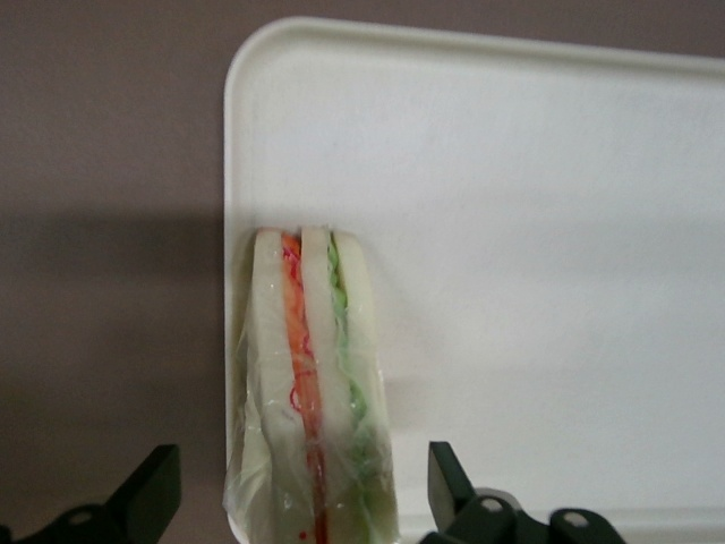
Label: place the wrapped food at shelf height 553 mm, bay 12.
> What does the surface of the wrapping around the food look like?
It is clear, shiny and wrinkled.
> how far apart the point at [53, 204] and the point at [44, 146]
~0.025 meters.
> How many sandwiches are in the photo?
There is one sandwich.
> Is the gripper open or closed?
The gripper is open.
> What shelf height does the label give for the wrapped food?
553 mm
